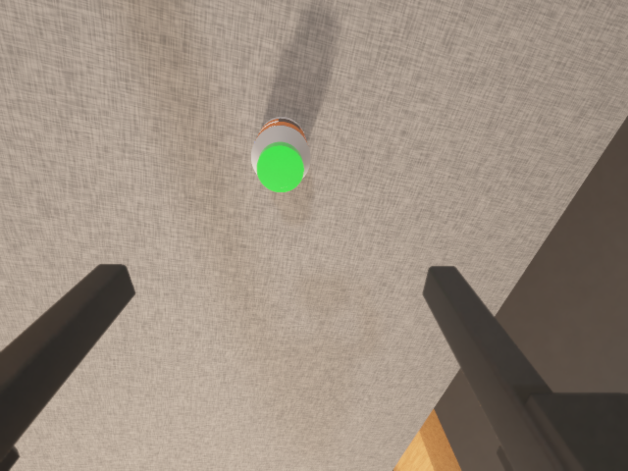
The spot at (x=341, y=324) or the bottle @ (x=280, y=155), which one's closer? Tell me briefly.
That's the bottle @ (x=280, y=155).
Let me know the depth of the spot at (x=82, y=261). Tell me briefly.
Close to 31.2 cm.
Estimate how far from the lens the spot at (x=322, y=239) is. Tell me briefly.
Looks like 32.4 cm.
